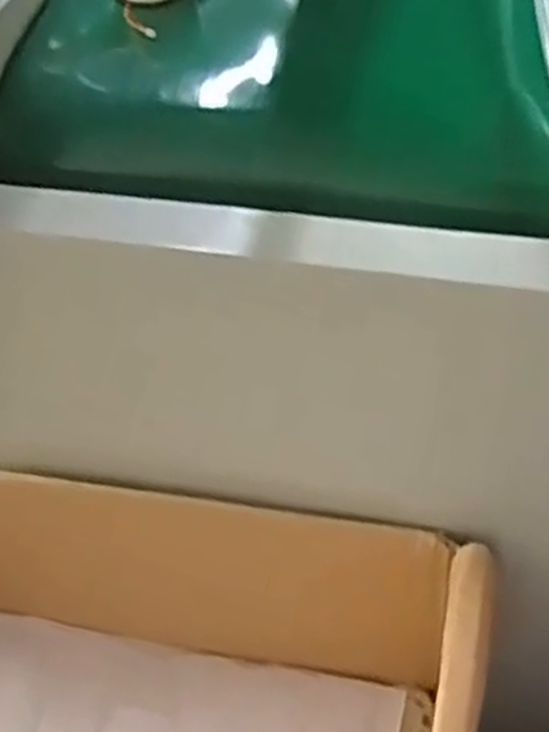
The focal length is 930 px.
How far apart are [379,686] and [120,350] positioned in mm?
394

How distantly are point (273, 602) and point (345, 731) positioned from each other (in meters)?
0.121

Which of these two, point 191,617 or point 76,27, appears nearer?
point 76,27

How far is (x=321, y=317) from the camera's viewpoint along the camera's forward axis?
2.077 ft

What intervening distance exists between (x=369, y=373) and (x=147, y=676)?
1.205ft

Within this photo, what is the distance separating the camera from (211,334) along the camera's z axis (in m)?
0.645

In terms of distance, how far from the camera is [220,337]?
0.647m

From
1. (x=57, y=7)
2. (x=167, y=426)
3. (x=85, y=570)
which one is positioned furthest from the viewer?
(x=85, y=570)

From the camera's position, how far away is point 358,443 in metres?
0.674

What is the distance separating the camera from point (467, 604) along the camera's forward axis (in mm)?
578

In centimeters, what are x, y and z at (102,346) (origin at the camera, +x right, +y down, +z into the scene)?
(-11.8, -1.3, 63.9)

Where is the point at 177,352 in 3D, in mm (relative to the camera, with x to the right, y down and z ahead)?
(-68, -10, 651)

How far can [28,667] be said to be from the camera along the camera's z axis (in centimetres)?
84.2

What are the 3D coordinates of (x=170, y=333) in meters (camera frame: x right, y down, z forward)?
(-0.072, -0.023, 0.641)

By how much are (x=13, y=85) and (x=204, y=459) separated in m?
0.300

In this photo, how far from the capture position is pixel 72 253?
23.10 inches

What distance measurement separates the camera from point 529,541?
25.36 inches

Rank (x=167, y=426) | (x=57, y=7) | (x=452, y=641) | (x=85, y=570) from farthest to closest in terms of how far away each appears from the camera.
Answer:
(x=85, y=570), (x=167, y=426), (x=57, y=7), (x=452, y=641)

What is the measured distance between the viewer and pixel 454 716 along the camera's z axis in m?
0.541

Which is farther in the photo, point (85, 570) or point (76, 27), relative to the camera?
point (85, 570)

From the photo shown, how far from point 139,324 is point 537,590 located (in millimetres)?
345

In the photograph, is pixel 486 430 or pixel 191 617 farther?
pixel 191 617

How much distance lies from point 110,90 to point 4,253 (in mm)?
163
